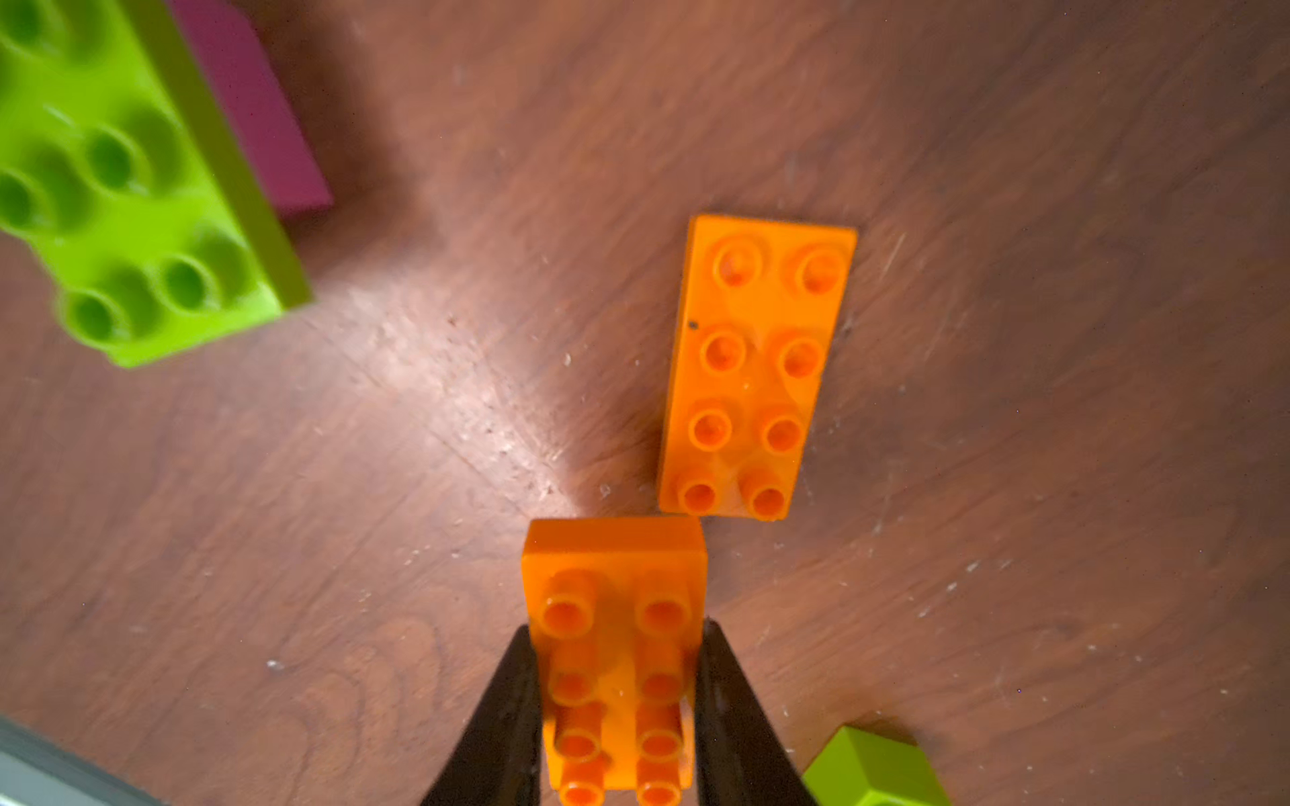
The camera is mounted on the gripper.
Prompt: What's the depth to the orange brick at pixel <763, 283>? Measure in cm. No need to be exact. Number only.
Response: 9

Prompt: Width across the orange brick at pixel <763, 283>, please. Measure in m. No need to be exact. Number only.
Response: 0.03

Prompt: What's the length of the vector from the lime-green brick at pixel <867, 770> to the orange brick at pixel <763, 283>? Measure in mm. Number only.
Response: 149

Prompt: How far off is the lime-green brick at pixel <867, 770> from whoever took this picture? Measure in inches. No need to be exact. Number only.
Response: 6

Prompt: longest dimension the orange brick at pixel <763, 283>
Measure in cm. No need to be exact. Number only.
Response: 6

